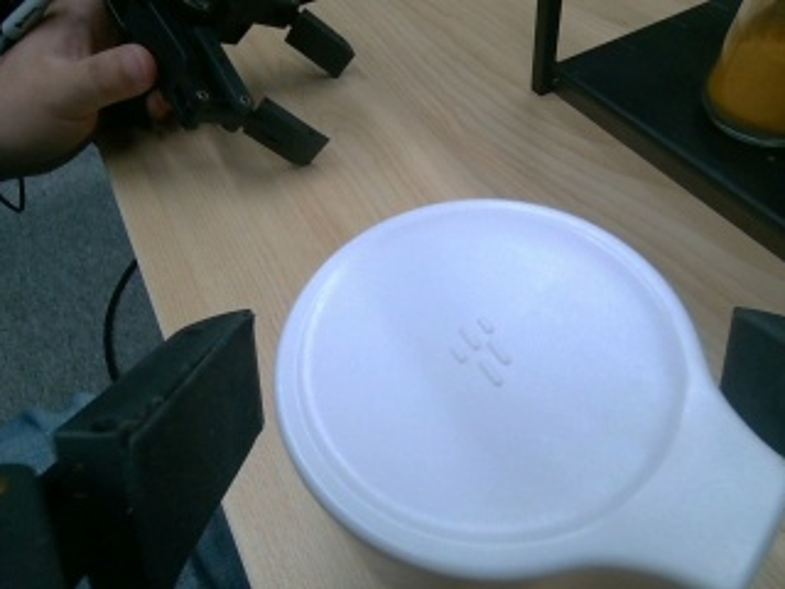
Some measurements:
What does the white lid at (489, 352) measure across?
Roughly 5.6cm.

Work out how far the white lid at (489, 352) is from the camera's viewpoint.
Roughly 7.4cm.

